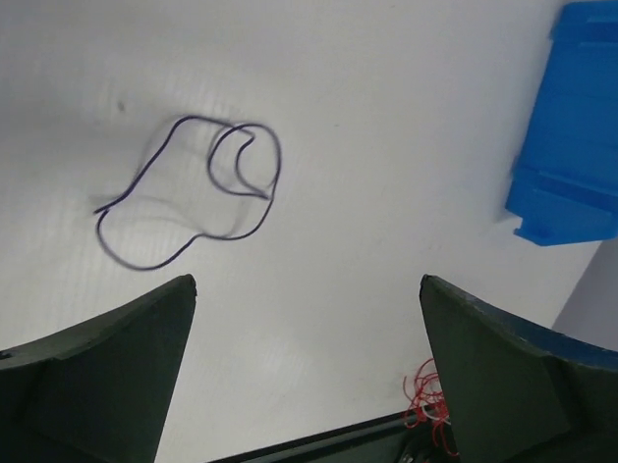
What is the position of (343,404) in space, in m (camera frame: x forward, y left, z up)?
(0.418, -0.038, -0.190)

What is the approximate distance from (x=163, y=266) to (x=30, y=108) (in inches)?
4.16

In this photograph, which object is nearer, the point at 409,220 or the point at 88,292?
the point at 88,292

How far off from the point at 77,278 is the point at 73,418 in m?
0.16

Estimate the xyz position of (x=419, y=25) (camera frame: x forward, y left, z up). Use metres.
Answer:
(0.269, -0.077, 0.144)

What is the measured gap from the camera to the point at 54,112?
175mm

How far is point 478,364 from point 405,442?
1.760 ft

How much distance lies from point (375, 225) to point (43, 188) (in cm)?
23.5

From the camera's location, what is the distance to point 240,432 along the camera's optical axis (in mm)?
340

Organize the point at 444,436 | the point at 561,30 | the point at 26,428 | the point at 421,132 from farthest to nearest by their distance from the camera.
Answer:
the point at 444,436 > the point at 561,30 > the point at 421,132 > the point at 26,428

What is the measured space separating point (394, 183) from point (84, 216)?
0.23 meters

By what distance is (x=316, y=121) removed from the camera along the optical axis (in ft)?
0.83

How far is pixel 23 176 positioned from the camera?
7.02 inches

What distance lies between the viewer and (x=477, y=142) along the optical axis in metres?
0.36

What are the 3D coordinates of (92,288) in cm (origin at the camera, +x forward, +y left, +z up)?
(21.7, 12.3, -3.3)

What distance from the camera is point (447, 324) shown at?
0.392 ft

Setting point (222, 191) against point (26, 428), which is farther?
point (222, 191)

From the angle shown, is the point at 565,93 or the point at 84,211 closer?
the point at 84,211

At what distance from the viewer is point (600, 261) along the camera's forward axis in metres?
0.72

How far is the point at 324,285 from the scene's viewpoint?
32.3 cm

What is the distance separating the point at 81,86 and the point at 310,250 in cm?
18.1

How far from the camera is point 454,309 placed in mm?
114

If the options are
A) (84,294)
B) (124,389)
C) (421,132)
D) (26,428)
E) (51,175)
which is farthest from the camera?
(421,132)
